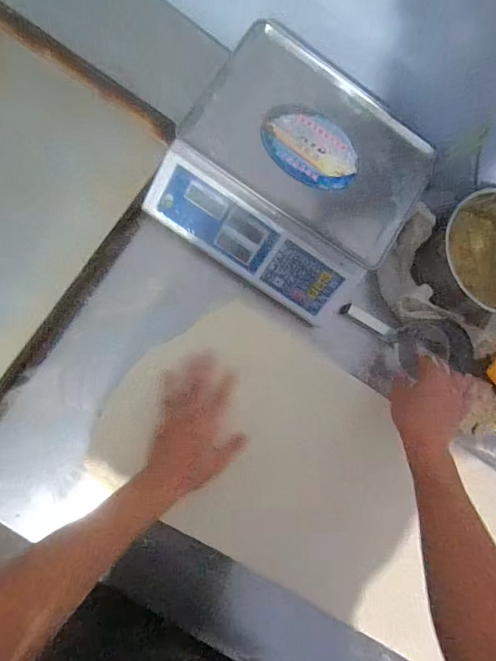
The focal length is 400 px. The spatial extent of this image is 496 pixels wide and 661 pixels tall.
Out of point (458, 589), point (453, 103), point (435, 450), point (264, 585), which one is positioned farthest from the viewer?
point (264, 585)

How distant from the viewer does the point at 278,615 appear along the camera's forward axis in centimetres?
62.6

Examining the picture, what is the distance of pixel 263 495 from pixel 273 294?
1.128 ft

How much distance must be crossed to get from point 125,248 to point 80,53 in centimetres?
30.7

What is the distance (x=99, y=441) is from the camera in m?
0.59

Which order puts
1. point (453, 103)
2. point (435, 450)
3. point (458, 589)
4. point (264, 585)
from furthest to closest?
point (264, 585) → point (453, 103) → point (435, 450) → point (458, 589)

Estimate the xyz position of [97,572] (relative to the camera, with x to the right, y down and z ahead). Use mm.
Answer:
(-161, 259, 425)

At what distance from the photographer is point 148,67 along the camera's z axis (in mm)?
636

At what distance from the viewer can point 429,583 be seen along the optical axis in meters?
0.43

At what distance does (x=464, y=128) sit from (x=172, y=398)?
0.56 m

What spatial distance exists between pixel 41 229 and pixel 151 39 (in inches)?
13.80

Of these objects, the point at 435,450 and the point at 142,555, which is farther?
the point at 142,555

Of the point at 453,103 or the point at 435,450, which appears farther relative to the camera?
the point at 453,103

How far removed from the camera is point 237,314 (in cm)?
66.9

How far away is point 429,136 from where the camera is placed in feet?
1.96

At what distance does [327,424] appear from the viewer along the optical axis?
2.290 feet

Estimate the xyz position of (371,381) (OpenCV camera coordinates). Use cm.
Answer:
(21.1, 8.6, 67.9)

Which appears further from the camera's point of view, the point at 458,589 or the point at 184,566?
the point at 184,566

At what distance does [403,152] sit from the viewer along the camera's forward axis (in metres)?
0.59

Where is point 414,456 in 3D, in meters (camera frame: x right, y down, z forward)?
(0.215, 0.163, 0.512)

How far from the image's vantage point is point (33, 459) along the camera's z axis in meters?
0.57

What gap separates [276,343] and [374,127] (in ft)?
1.21

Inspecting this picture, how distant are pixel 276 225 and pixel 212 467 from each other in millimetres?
355
